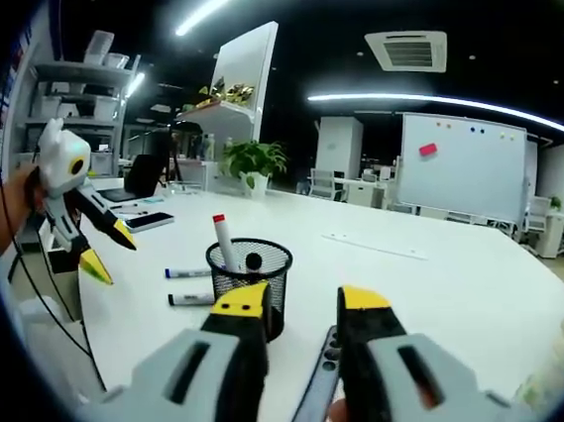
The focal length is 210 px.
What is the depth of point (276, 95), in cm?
460.2
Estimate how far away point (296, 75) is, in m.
3.51
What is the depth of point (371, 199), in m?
3.14
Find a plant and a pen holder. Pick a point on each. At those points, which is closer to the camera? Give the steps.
Plant: pixel (245, 157), depth ≈ 100.7 cm
Pen holder: pixel (276, 258), depth ≈ 22.0 cm
Comparison: 22.0 < 100.7
Answer: pen holder
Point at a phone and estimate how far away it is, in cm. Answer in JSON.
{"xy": [155, 220], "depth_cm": 45.5}
